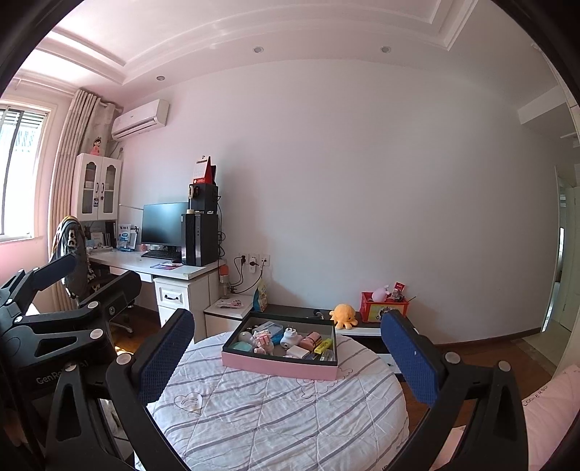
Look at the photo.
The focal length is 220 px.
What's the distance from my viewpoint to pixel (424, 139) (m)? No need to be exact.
1.4 m.

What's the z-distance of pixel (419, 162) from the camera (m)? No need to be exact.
1.5 m.

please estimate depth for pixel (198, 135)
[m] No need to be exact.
1.8 m.

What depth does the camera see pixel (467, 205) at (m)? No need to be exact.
1.4 m.

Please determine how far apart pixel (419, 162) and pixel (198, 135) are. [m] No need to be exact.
1.9 m.

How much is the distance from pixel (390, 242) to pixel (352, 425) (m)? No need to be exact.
1.5 m.

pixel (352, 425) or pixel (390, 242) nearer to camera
Pixel (352, 425).

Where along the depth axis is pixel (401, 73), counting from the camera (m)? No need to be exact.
1.4 m.

